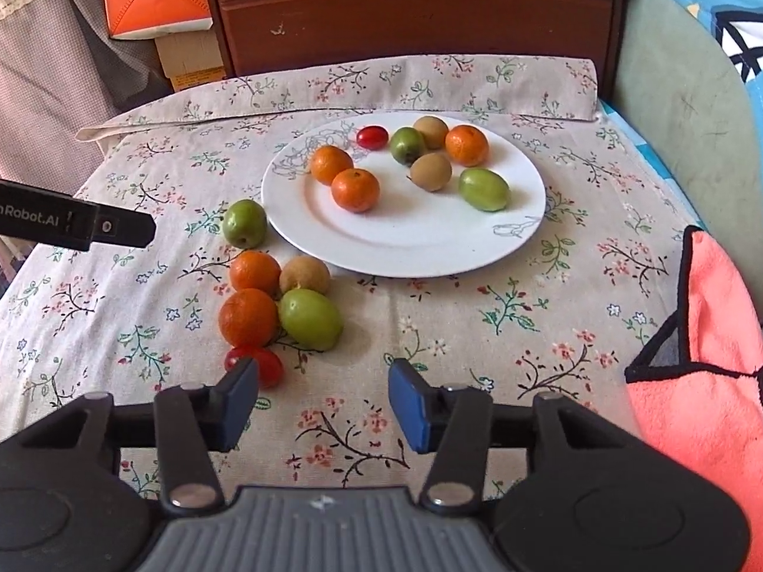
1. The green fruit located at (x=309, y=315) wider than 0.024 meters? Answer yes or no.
yes
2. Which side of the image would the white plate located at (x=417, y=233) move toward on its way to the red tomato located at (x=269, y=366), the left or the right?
left
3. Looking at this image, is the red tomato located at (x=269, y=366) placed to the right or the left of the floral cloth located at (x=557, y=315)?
left
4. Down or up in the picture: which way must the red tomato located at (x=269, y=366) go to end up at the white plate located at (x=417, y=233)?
up
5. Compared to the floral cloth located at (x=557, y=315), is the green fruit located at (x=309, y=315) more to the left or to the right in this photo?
left
